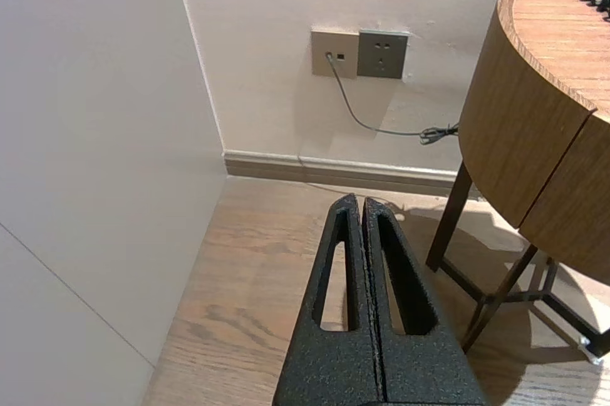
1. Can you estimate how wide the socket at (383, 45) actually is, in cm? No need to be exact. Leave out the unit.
8
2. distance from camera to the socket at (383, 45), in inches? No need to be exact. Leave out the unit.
28
